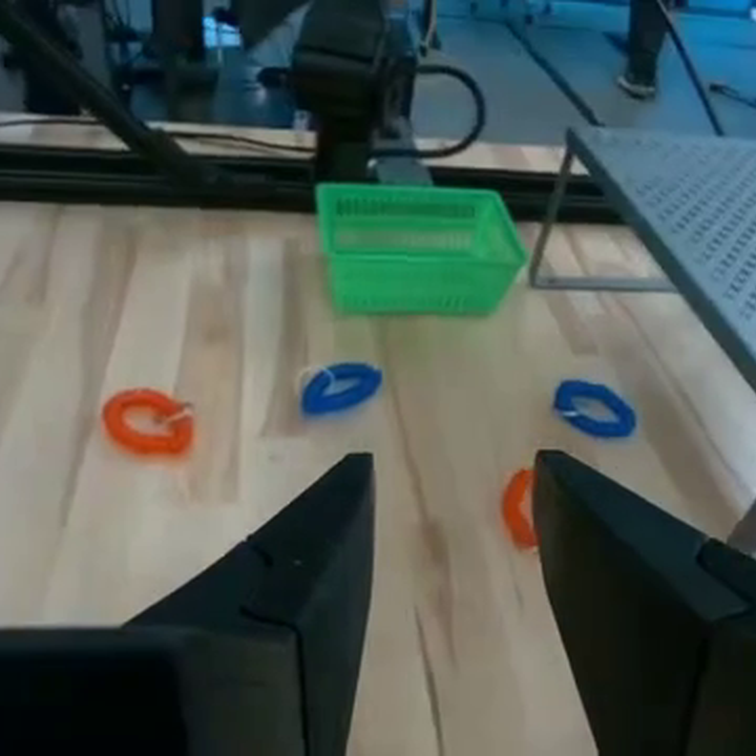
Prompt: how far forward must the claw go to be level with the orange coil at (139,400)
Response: Roughly 29.1 cm.

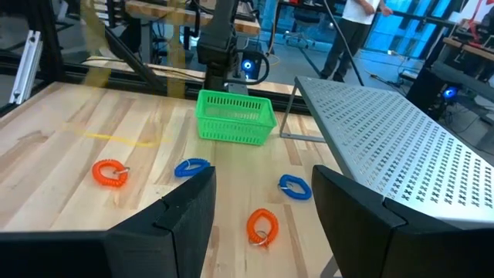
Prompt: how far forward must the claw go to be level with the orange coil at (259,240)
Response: Roughly 16.0 cm.

